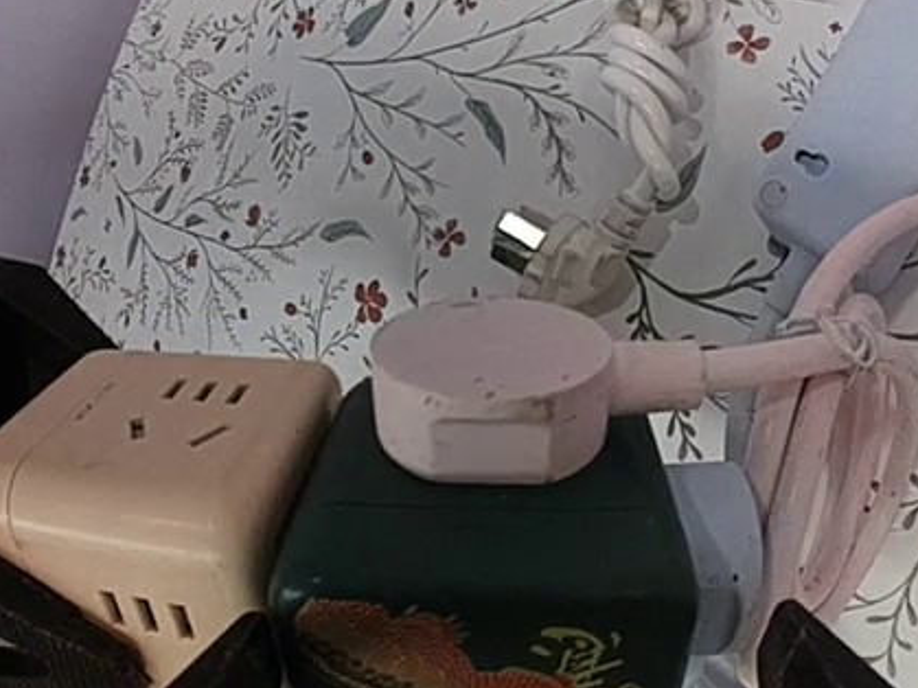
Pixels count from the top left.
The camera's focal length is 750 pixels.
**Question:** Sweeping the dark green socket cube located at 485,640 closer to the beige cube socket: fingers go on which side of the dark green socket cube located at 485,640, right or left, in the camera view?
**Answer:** Right.

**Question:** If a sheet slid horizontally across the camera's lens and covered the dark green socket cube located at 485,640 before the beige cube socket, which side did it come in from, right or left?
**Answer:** Right.

